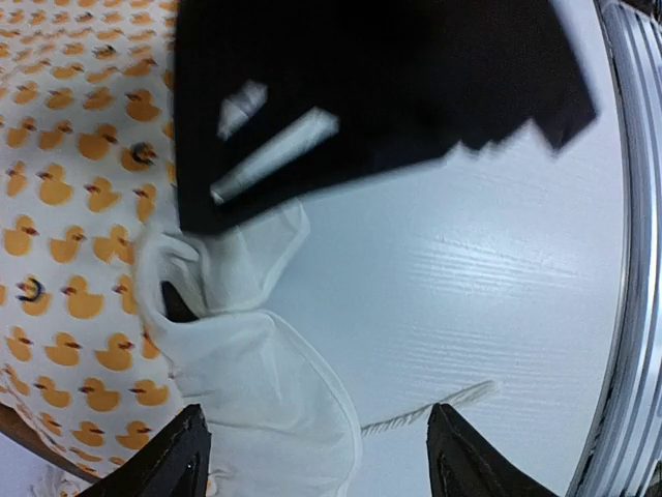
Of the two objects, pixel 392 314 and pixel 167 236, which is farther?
pixel 392 314

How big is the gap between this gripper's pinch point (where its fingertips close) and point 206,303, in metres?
0.088

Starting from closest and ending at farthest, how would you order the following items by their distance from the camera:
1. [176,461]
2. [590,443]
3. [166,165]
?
[176,461]
[166,165]
[590,443]

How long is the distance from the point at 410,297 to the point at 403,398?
80 millimetres

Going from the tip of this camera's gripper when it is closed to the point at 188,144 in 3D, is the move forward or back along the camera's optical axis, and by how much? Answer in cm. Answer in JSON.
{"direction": "back", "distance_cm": 2.7}

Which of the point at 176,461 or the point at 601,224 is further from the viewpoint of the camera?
the point at 601,224

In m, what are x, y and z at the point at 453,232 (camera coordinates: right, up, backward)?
(0.104, 0.008, -0.265)

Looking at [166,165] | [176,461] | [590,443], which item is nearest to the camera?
[176,461]

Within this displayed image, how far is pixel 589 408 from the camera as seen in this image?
235 mm

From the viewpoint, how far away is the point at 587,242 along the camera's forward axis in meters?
0.254

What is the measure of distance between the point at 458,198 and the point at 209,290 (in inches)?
8.04

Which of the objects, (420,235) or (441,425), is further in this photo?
(420,235)

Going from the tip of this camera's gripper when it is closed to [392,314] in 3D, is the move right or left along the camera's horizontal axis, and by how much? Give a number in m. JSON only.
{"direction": "right", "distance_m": 0.054}

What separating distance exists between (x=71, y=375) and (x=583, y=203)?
0.379 meters

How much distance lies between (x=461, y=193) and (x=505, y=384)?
0.531 ft

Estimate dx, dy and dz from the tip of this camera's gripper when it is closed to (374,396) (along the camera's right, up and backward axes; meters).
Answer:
(0.042, -0.066, -0.161)

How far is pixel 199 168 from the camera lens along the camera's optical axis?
2.90 inches

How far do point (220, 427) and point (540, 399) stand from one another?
10.13 inches

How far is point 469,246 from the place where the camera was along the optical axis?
26.2 cm

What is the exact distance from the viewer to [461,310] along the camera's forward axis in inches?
10.11

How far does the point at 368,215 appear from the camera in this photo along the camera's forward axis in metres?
0.271

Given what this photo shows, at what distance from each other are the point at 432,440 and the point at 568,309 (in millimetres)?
244

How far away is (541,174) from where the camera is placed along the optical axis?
0.869 feet

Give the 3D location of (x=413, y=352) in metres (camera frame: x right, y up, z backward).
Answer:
(0.071, -0.084, -0.256)

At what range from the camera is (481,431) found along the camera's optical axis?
9.54 inches

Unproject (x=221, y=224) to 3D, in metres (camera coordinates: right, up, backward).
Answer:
(-0.029, 0.005, -0.100)

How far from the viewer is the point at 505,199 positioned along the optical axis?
10.42 inches
